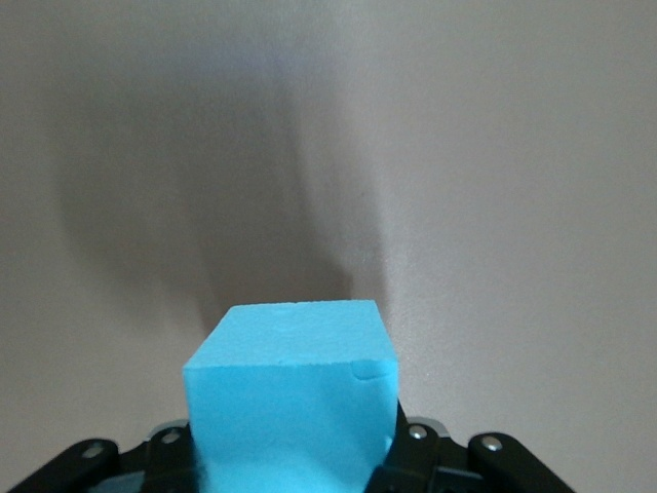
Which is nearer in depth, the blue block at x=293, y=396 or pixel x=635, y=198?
the blue block at x=293, y=396
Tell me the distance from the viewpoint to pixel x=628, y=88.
around 7.5 inches
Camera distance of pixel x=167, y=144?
around 7.1 inches
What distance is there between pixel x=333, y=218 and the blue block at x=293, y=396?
around 3.8 inches
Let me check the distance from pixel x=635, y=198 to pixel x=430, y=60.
around 5.0 inches
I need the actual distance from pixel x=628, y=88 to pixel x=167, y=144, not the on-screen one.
around 8.7 inches
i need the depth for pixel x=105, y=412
around 7.6 inches
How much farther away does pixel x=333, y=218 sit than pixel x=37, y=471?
around 3.7 inches
